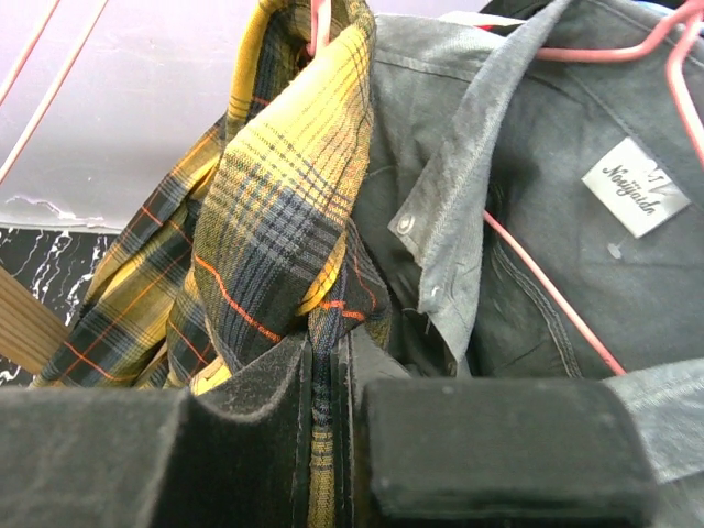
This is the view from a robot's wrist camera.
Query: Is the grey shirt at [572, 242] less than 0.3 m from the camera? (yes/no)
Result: yes
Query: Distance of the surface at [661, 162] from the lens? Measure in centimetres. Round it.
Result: The surface at [661, 162] sits about 15 cm away.
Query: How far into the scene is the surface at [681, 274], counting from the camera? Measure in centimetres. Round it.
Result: 16 cm.
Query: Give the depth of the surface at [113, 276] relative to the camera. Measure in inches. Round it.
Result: About 15 in.
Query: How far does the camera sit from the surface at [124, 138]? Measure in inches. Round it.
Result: Estimated at 21 in.
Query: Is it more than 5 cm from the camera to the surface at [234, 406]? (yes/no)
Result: yes
